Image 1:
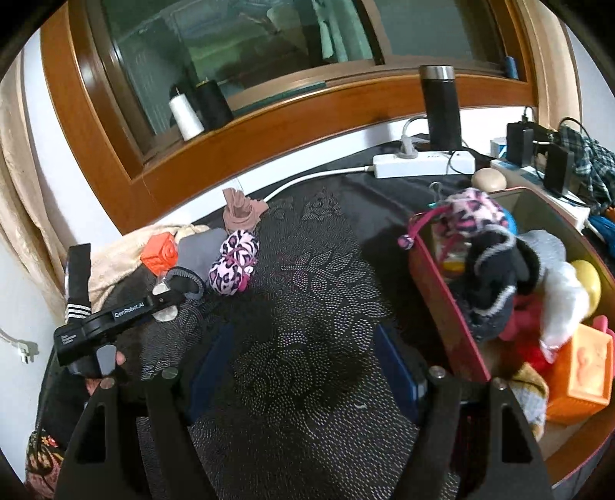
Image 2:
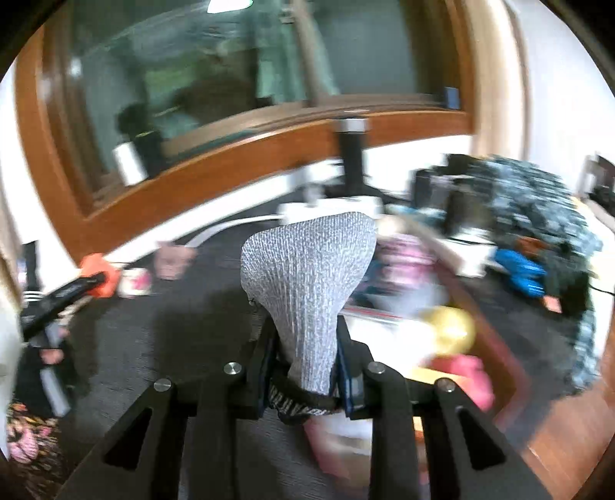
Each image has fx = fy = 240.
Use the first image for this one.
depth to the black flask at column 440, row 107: 11.5 inches
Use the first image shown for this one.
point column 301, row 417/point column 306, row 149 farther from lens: Point column 306, row 149
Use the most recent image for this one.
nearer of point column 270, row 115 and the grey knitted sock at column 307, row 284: The grey knitted sock at column 307, row 284
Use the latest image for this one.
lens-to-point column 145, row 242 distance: 20.1 inches
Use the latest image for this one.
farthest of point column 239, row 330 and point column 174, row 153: Point column 174, row 153
